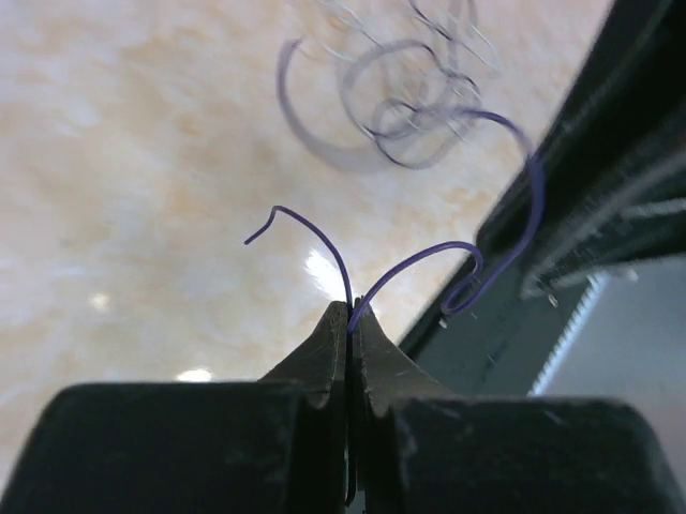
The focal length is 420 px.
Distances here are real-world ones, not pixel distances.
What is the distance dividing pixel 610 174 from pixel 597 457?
0.11 meters

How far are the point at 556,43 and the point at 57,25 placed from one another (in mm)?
435

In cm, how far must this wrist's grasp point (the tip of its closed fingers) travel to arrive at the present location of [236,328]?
13.5

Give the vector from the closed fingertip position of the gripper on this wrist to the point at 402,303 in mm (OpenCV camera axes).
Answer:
(40, 16, 171)

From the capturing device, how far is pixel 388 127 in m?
0.32

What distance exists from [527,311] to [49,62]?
388 millimetres

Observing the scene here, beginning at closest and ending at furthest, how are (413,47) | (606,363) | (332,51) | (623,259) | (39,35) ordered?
(623,259), (39,35), (332,51), (413,47), (606,363)

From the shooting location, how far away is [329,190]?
0.30 metres

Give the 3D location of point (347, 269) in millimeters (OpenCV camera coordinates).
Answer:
(0, 8, 300)

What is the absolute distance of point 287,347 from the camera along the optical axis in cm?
27.6

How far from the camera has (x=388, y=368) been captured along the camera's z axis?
8.6 cm

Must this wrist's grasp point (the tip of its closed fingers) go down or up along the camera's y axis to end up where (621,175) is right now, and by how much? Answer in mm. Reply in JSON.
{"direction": "up", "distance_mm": 42}

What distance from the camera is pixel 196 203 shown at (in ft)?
0.84

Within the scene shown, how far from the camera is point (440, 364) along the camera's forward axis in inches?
12.96

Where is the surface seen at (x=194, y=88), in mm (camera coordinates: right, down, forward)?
(-96, -105, 258)

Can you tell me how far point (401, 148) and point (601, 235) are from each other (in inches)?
8.79

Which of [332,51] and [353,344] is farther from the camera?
[332,51]

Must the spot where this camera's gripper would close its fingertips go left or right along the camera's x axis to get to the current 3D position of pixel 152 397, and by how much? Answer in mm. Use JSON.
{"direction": "left", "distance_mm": 17}

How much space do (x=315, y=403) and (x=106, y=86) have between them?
26.2cm

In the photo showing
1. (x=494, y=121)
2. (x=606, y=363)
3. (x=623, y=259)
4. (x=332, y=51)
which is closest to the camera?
(x=623, y=259)

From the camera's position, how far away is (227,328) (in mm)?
259

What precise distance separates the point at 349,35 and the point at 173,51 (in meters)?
0.13

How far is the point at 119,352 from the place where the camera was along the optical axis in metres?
0.23

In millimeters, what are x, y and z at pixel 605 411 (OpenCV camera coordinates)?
(20, 12, 32)

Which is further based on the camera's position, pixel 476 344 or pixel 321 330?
pixel 476 344

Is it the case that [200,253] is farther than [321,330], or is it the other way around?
[200,253]

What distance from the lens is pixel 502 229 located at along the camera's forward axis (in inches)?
5.29
